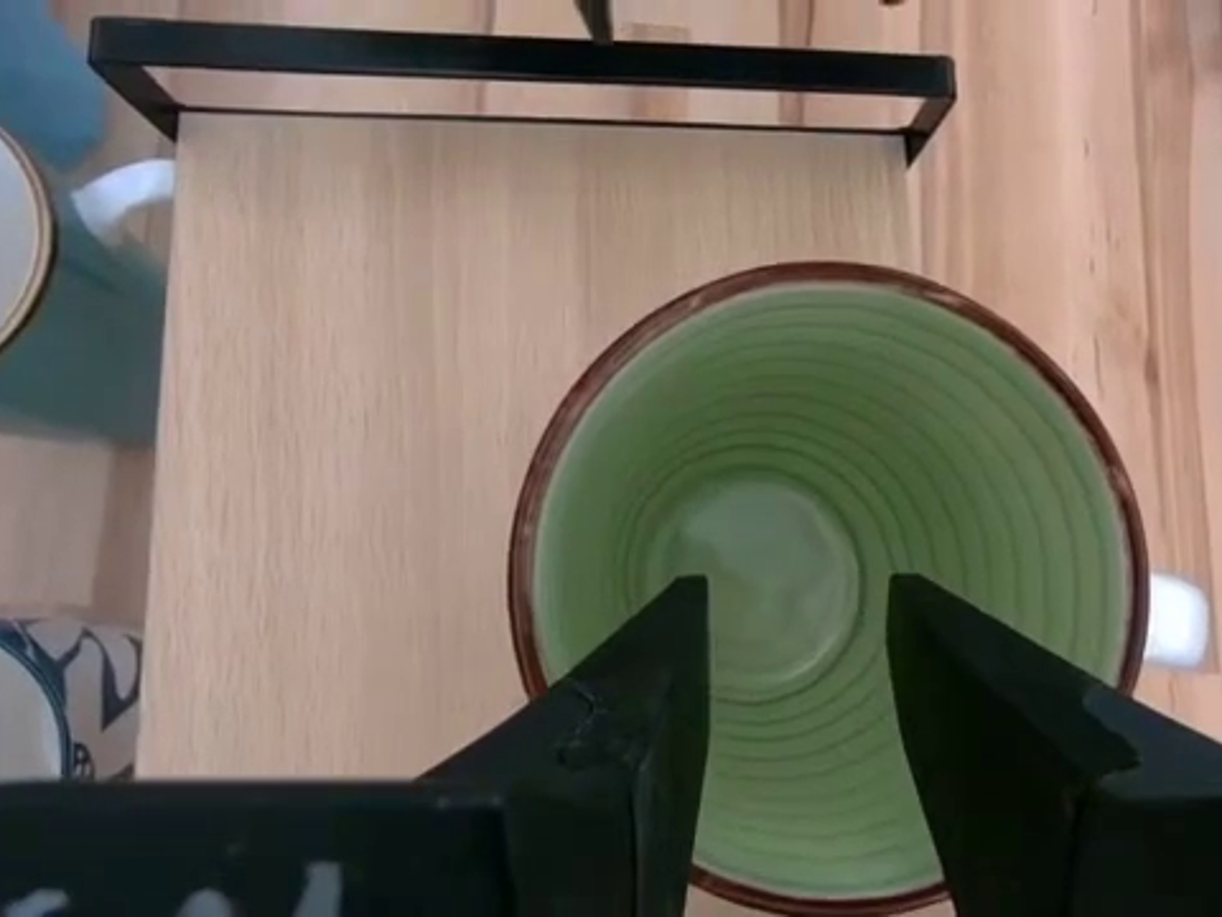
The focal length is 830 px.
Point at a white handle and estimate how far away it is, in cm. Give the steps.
Location: (1179, 607)
Edges: (1174, 665), (1183, 579)
Size in the image = sqrt((1183 - 1174)^2 + (665 - 579)^2) = 86 px
Actual size: about 4.0 cm
Depth = focal length * actual size / size in the image = 830 * 4.0 / 86 = 38.6 cm
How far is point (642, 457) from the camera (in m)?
0.131
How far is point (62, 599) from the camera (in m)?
0.326
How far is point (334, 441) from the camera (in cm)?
20.6
